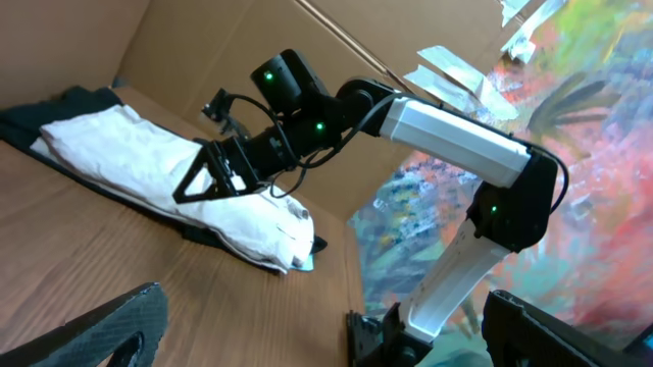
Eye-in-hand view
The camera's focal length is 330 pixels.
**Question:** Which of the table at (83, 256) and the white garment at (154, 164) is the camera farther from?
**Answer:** white garment

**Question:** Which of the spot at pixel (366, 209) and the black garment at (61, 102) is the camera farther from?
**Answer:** spot at pixel (366, 209)

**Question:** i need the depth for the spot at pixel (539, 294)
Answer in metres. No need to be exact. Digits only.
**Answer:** 1.20

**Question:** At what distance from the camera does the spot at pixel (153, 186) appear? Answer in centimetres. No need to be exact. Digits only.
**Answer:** 59

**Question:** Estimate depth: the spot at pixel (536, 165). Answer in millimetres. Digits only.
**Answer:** 383

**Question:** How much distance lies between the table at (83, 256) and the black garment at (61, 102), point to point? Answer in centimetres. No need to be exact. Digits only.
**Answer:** 37

